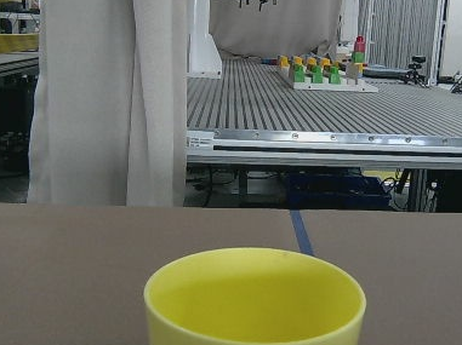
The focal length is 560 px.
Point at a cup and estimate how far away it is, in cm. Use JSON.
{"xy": [255, 327], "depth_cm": 24.4}
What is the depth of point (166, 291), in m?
0.216
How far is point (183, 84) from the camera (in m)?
1.068
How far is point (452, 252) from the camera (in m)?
0.482
